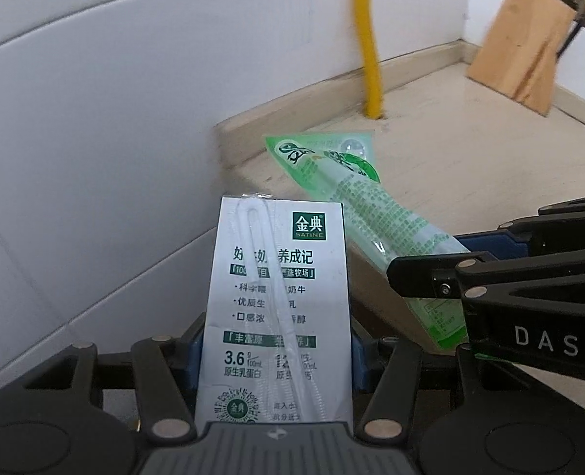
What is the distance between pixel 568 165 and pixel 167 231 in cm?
49.8

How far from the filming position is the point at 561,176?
0.348 metres

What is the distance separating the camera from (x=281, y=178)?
1.044 ft

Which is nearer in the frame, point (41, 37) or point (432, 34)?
point (41, 37)

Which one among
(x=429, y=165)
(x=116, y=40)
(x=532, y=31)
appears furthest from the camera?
(x=532, y=31)

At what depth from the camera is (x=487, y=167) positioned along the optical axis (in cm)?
34.4

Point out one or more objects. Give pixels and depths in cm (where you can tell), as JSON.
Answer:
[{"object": "yellow pipe", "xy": [367, 22], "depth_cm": 33.9}, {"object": "wooden knife block", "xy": [521, 42], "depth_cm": 42.6}, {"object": "packet", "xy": [346, 202]}, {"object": "white tiled wall", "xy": [79, 119], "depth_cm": 21.1}]

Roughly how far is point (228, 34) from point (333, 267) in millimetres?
229

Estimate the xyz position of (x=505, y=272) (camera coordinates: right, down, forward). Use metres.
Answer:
(0.065, 0.011, 0.096)

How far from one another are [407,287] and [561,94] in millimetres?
634

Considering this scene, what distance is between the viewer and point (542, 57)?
1.359ft

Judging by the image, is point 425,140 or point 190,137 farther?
point 425,140

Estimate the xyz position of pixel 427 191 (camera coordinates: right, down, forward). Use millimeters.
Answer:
(123, -42, 311)

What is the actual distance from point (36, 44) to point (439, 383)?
0.264 m

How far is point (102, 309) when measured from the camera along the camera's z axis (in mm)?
320

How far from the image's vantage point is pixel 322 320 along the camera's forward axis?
0.123m

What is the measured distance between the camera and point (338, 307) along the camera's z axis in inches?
4.94

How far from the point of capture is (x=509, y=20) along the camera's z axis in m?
0.418
